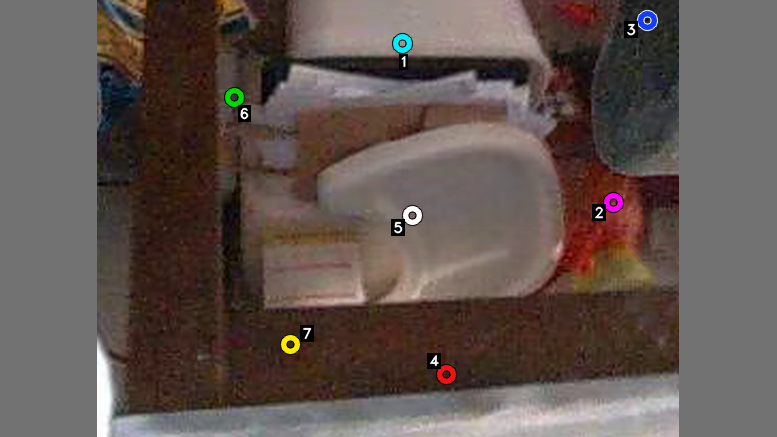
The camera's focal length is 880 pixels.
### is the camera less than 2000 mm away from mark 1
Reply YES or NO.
YES

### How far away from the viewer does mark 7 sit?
597 mm

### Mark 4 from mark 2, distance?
722 mm

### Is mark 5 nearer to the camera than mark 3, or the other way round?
mark 3

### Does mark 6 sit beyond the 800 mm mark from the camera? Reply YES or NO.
YES

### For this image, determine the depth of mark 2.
1248 mm

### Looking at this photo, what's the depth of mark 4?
595 mm

